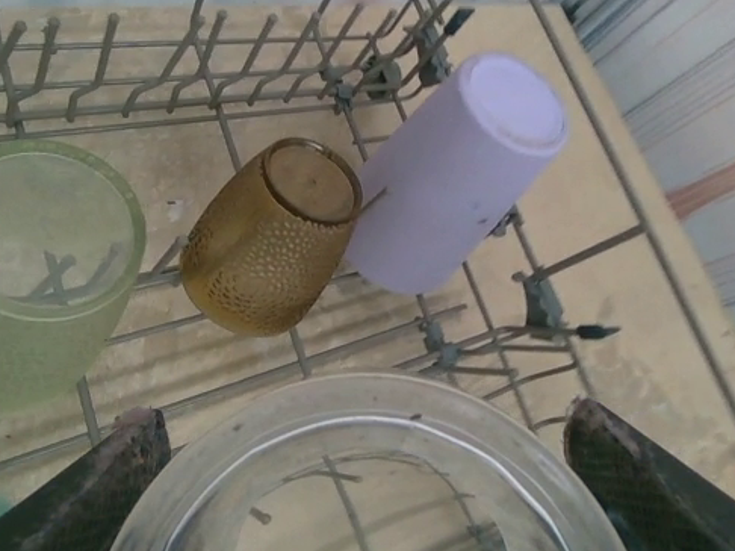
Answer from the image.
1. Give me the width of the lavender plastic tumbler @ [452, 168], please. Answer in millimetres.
69
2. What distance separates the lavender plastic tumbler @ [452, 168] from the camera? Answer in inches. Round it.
11
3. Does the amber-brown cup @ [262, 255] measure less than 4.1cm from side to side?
No
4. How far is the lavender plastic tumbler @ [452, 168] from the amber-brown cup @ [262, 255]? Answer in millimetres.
95
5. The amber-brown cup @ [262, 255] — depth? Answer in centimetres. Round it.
25
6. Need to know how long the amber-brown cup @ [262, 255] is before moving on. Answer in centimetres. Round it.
10
